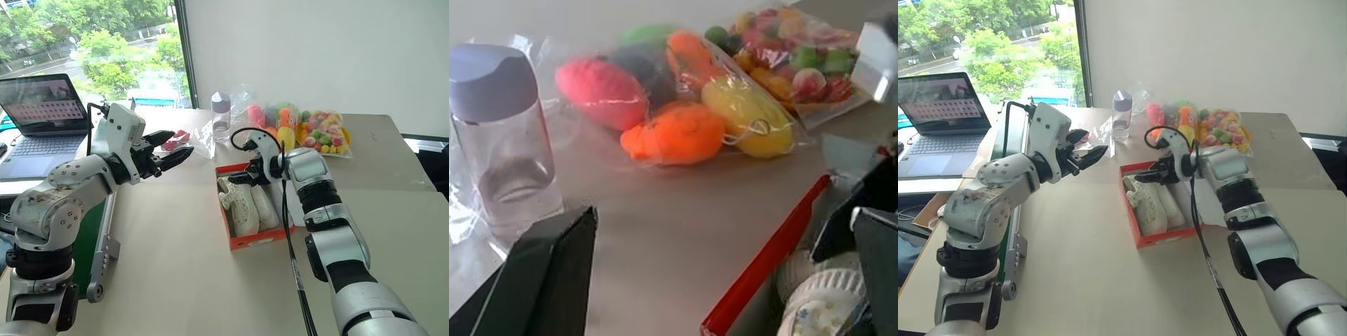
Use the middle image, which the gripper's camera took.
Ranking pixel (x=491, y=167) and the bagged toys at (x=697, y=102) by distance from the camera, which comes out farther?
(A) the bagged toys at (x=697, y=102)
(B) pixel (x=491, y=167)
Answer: (A) the bagged toys at (x=697, y=102)
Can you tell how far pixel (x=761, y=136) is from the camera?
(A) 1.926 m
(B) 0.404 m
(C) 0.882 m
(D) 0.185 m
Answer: (B) 0.404 m
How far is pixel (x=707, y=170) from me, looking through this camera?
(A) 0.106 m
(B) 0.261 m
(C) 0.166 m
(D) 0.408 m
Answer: (D) 0.408 m
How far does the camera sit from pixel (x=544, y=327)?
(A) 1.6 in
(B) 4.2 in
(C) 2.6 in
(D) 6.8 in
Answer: (C) 2.6 in
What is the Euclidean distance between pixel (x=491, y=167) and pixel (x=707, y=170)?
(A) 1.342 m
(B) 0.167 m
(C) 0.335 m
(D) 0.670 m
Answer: (B) 0.167 m
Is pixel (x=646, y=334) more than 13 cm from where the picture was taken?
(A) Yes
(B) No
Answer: (A) Yes
